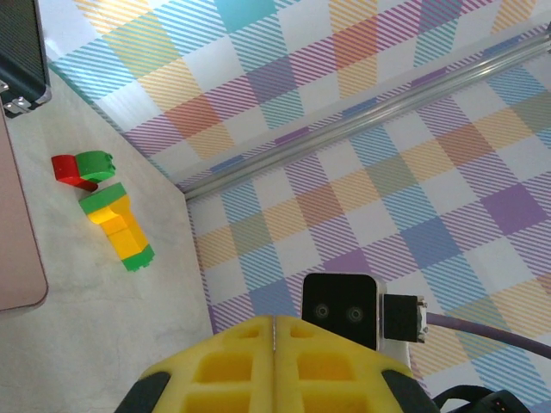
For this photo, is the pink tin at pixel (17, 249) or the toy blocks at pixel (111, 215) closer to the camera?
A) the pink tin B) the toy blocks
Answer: A) the pink tin
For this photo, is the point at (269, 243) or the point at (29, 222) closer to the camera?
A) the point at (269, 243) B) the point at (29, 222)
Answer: B) the point at (29, 222)
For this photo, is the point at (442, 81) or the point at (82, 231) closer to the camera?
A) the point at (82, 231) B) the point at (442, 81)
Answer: A) the point at (82, 231)
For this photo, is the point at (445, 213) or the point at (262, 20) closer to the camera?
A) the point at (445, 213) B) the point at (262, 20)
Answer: B) the point at (262, 20)
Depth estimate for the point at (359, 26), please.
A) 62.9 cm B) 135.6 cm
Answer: A) 62.9 cm
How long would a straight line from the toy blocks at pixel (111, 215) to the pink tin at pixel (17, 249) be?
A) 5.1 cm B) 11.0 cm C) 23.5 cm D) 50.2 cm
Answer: C) 23.5 cm
